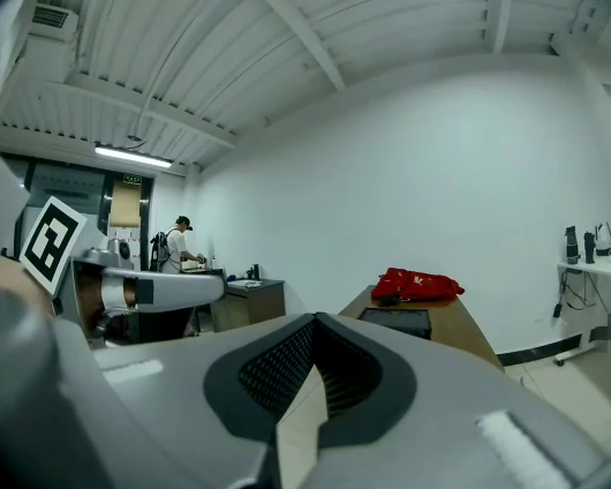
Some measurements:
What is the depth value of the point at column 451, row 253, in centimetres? 98.8
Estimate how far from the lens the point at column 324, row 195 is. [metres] 1.546
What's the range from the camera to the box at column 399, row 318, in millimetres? 519
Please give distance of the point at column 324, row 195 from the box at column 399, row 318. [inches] 49.4
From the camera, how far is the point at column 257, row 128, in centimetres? 212.3
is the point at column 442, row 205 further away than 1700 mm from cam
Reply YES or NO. NO
